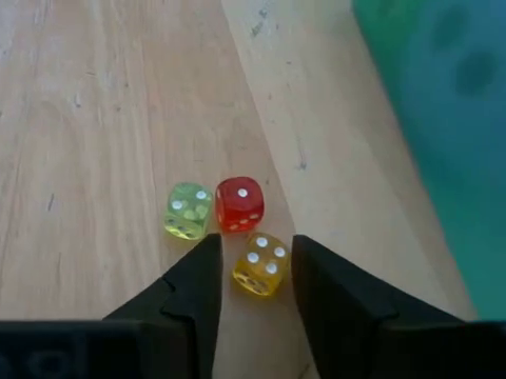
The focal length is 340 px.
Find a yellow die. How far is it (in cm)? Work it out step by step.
Location: (254, 276)
Edge pixels: (250, 292), (276, 238)
Apparent span = sqrt((276 - 250)^2 + (292 - 238)^2) = 60 px
True span ≈ 1.9 cm
Distance = focal length * true span / apparent span = 340 * 1.9 / 60 = 10.8 cm
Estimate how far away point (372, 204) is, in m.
0.136
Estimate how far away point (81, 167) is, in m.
0.124
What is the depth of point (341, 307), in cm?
7.0
